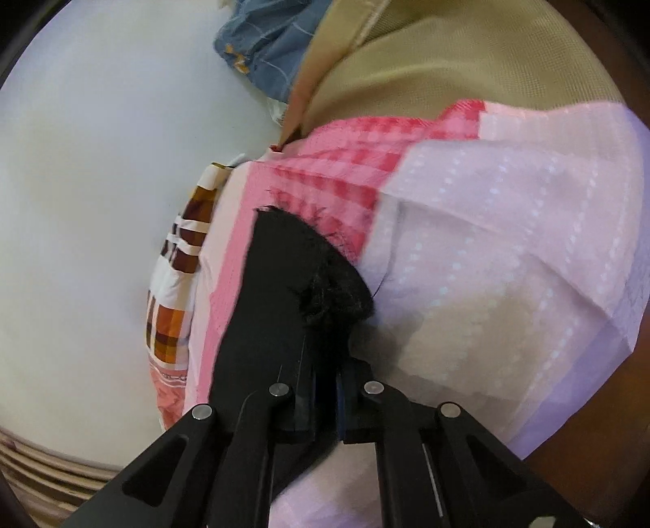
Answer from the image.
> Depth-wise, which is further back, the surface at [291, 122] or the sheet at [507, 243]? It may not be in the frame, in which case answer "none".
the surface at [291, 122]
